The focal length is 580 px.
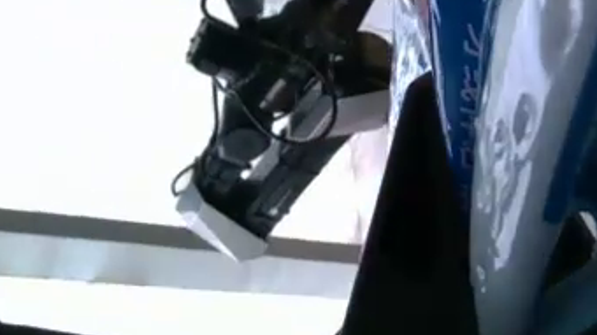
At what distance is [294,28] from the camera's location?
23.05 inches

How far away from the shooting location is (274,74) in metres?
0.58

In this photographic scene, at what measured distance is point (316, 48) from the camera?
1.905 ft

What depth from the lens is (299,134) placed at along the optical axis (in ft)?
1.97

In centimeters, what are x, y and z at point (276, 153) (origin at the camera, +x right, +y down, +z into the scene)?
(-2.0, -1.6, 61.8)

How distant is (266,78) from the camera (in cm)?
58.4

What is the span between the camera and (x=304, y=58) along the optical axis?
1.897 feet

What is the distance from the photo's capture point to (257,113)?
0.60m

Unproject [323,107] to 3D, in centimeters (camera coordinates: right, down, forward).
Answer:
(2.7, -6.1, 58.8)

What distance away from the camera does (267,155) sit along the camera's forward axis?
621 millimetres

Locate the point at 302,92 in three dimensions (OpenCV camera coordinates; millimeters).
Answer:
(6, -77, 586)

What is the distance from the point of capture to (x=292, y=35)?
584 mm
